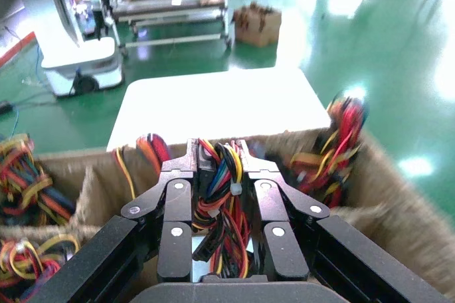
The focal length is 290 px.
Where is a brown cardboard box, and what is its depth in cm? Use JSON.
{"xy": [256, 18], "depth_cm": 244.6}
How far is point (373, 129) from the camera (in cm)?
171.8
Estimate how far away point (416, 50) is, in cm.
235.6
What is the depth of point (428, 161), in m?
1.497
